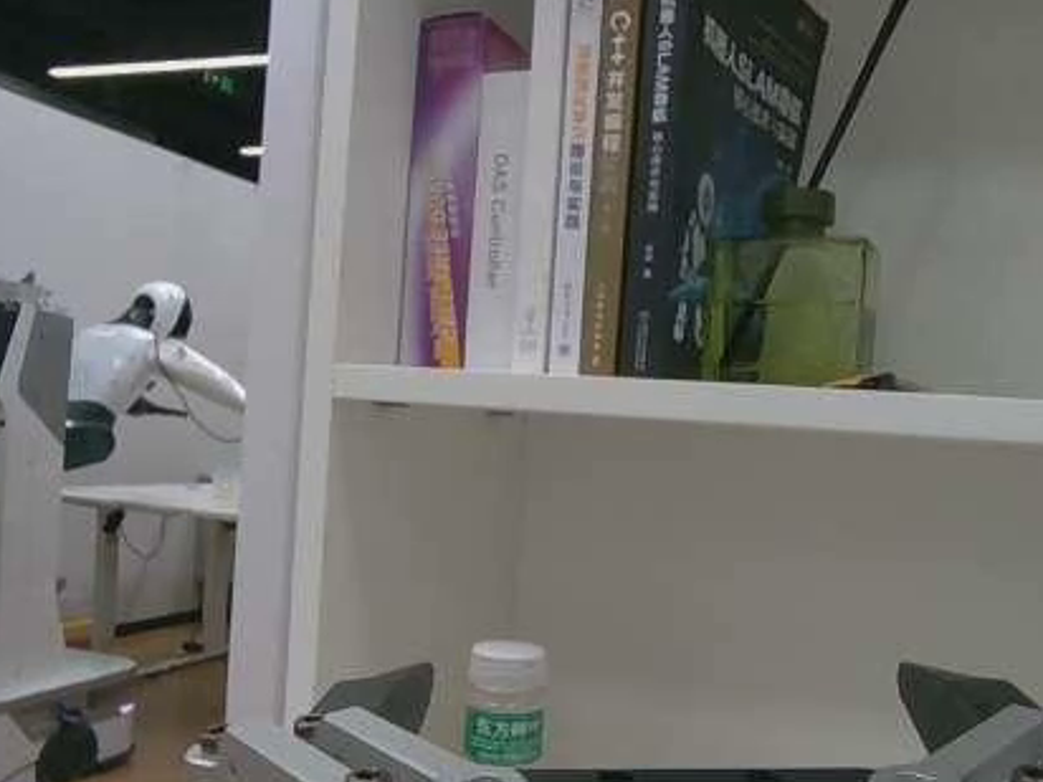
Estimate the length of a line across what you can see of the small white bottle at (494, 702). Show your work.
True span ≈ 3.9 cm
Endpoints: (468, 701), (544, 705)
Apparent span = √((544 − 468)² + (705 − 701)²) = 76 px
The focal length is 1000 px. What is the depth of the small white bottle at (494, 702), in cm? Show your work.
Depth = focal length × true span ÷ apparent span = 1000 × 3.9 ÷ 76 = 51.3 cm
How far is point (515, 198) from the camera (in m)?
0.546
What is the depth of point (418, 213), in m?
0.567
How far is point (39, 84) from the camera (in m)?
6.686
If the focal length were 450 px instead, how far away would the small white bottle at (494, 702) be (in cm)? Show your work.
Depth = focal length × true span ÷ apparent span = 450 × 3.9 ÷ 76 = 23.1 cm
